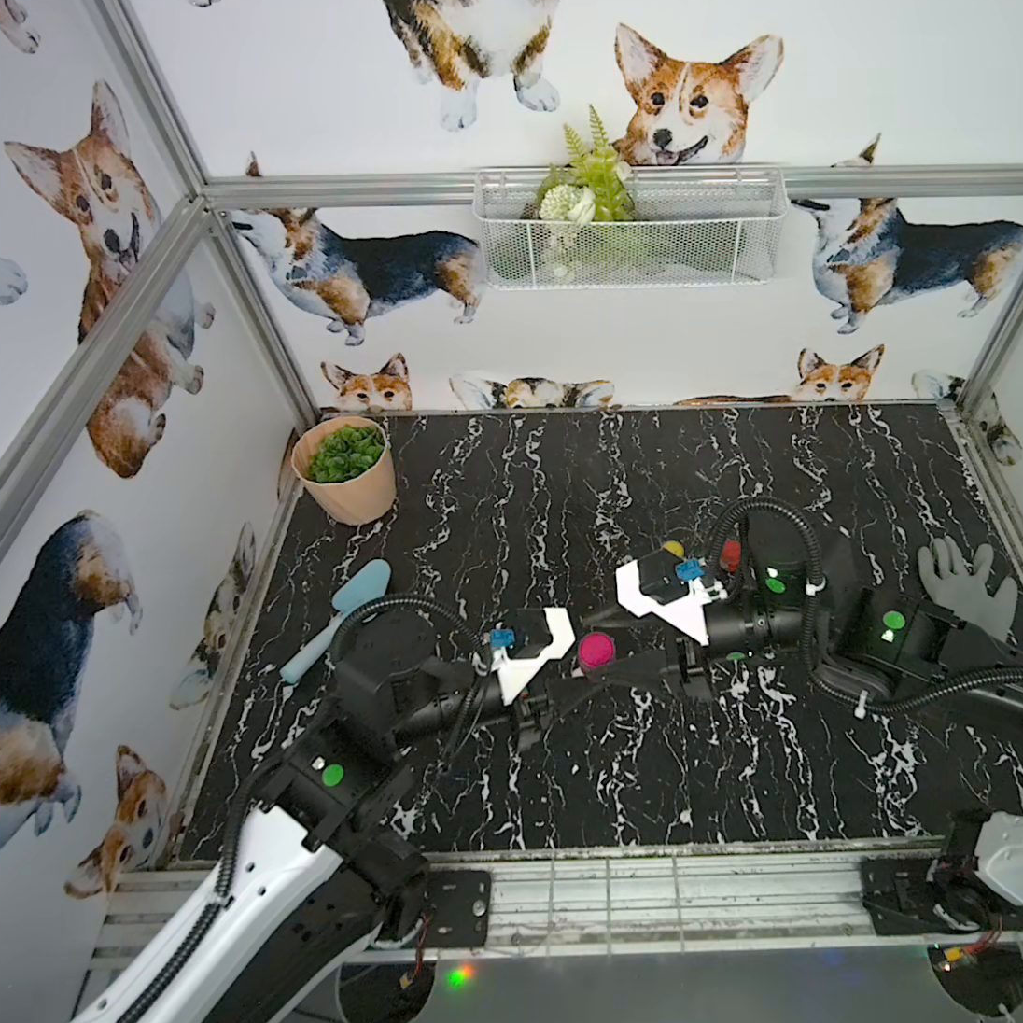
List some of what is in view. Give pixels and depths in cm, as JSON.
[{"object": "beige pot with green plant", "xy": [342, 462], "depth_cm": 101.7}, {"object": "green fern plant", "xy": [591, 187], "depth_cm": 83.9}]
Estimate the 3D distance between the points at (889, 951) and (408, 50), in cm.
114.8
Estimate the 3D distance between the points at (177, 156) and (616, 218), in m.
0.563
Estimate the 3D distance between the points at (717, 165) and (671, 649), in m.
0.693
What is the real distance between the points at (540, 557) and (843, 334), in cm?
63.0
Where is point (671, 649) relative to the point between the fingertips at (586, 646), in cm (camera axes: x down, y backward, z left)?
-1.2, 5.5, -6.9
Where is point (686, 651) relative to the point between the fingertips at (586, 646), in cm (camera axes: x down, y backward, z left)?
-0.9, 5.2, -8.1
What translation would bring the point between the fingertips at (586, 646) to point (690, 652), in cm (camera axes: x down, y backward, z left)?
-0.8, 5.4, -8.4
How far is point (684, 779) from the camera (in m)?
0.840
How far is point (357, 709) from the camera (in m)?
0.526
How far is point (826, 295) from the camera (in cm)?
112.6
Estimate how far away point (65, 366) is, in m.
0.706
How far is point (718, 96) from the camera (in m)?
0.890
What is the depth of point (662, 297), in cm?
112.4
